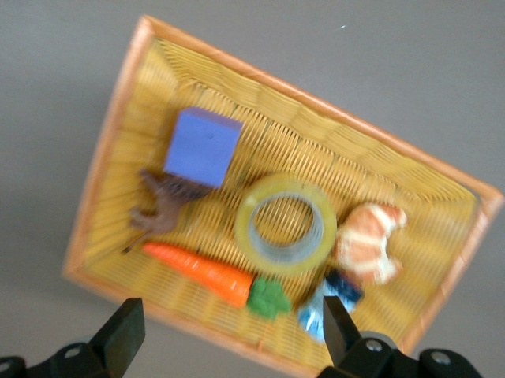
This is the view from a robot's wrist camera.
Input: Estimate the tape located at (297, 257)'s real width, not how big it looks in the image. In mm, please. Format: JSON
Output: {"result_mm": 110}
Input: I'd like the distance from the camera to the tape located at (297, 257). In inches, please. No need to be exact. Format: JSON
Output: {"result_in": 14}
